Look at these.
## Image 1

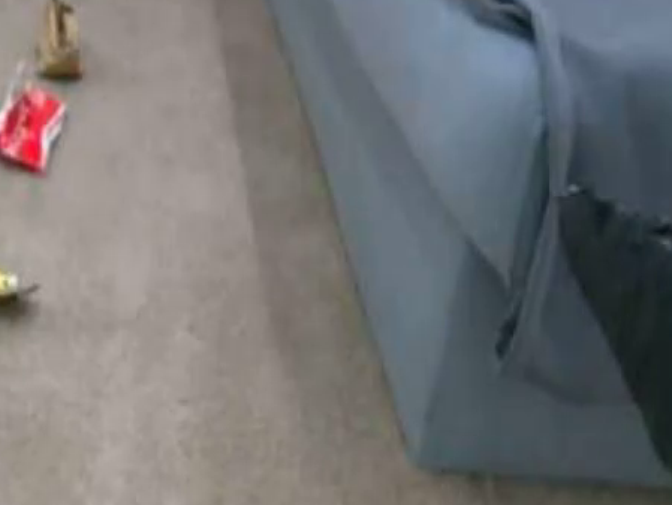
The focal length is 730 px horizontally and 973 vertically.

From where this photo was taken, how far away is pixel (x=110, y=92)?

112.2 cm

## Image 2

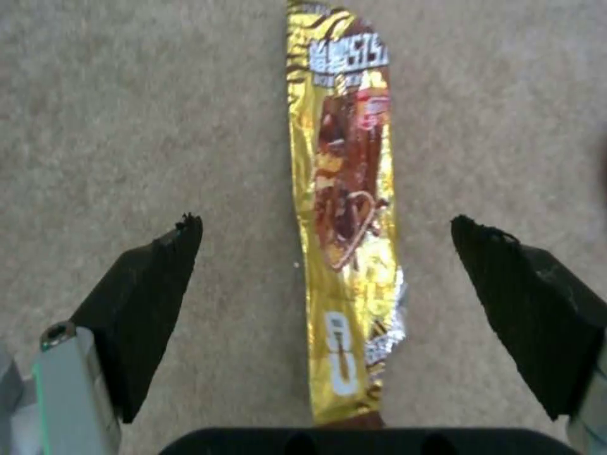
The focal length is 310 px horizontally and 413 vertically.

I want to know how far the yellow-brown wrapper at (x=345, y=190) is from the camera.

19.5 cm

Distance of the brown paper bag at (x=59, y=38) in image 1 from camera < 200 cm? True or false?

True

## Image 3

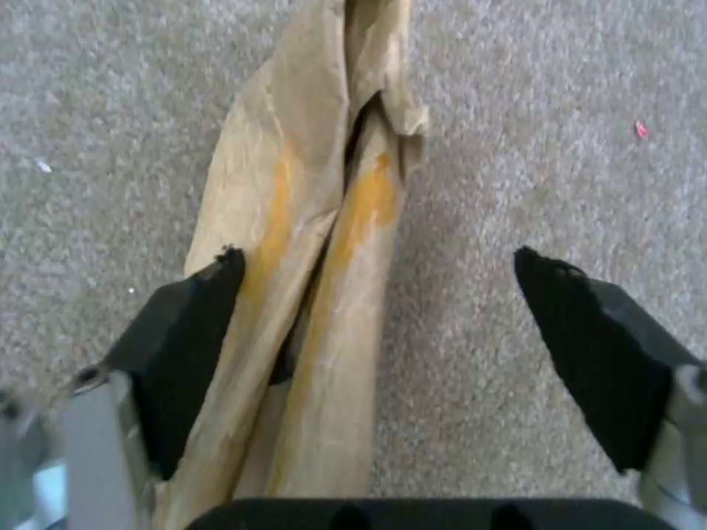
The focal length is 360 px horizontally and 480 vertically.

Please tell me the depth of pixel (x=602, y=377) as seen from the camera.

8.7 cm

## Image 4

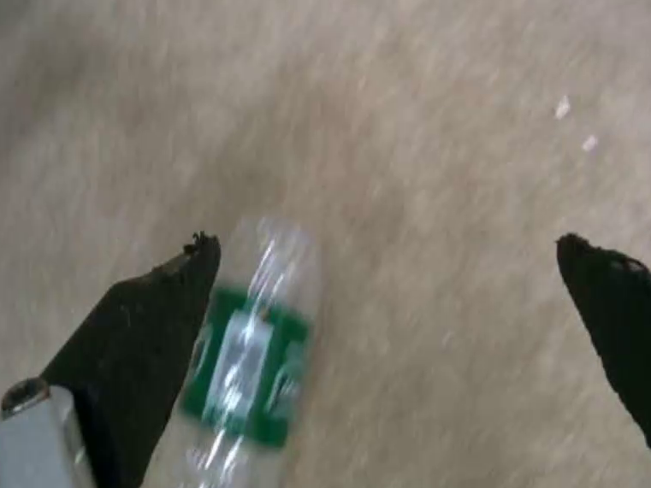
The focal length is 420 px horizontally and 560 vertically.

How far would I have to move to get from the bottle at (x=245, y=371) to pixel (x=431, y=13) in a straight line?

27.8 cm

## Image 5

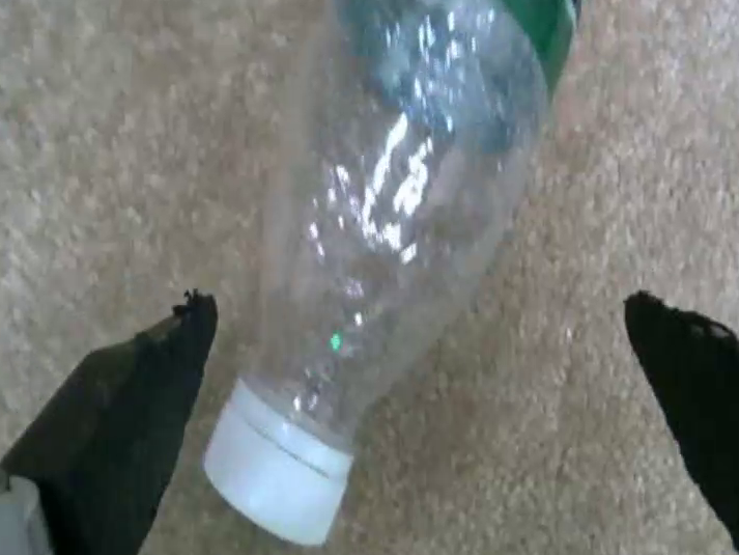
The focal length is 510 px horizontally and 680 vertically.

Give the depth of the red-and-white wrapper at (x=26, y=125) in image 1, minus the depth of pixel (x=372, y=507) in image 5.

81.5 cm

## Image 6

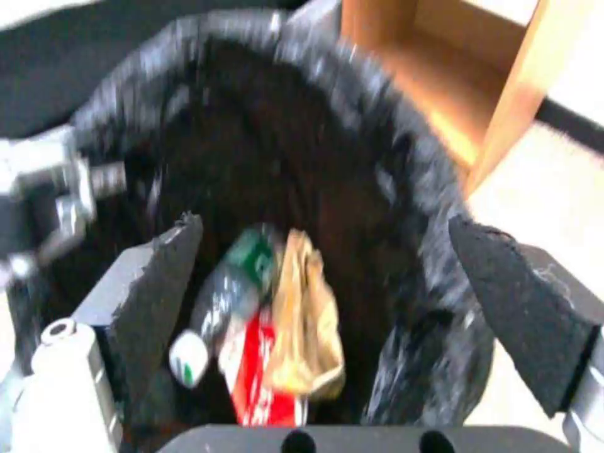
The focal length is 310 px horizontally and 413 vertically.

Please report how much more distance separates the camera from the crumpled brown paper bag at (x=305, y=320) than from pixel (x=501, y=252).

22.1 cm

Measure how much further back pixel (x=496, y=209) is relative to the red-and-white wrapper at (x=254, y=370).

35.6 cm

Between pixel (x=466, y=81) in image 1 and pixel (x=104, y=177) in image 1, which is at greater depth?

Pixel (x=104, y=177) in image 1

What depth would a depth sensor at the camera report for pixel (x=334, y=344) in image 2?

18.0 cm

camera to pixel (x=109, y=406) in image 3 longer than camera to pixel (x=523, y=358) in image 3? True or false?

False

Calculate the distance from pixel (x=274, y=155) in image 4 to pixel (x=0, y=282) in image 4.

18.6 cm

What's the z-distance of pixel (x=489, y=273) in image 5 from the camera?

15.2 cm

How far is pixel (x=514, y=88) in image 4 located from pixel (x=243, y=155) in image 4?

22.3 cm

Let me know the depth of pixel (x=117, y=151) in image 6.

22.0 cm

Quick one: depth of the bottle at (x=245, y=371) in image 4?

20.8 cm

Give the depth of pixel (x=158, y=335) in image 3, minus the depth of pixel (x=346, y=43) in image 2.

-13.4 cm

